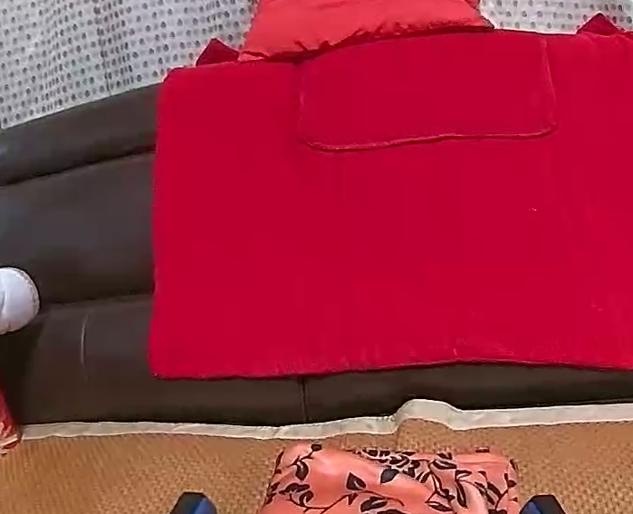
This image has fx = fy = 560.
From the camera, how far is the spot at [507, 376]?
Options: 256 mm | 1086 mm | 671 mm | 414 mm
671 mm
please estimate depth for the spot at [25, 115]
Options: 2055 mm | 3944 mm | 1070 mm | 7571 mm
1070 mm
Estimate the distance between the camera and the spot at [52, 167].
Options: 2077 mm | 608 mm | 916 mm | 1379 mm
916 mm
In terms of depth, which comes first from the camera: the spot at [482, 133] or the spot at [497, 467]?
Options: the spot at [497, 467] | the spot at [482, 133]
the spot at [497, 467]
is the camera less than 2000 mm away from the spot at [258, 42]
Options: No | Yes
Yes
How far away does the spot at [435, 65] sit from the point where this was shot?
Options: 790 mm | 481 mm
790 mm
